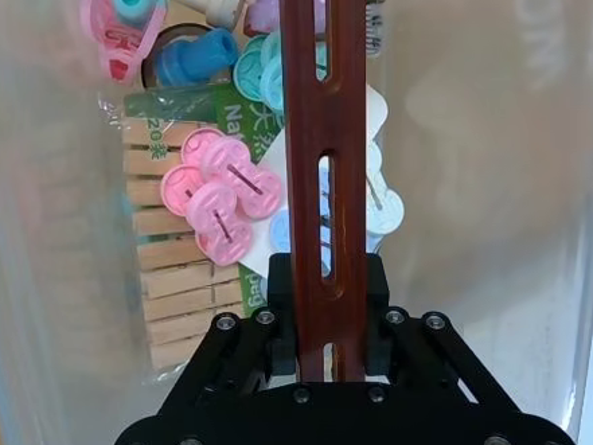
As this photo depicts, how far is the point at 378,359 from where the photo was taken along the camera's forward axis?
0.505 feet

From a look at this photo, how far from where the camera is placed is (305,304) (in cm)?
15.1

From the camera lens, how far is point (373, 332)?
15.4cm

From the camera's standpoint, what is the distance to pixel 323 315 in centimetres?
15.3

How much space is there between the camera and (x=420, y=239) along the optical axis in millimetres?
393

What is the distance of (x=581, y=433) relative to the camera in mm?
431

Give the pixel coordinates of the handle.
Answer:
[322,94]

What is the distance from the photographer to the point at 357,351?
0.16 m

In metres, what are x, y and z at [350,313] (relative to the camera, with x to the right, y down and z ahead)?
(0.015, 0.026, 0.153)

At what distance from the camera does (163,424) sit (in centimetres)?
11.6
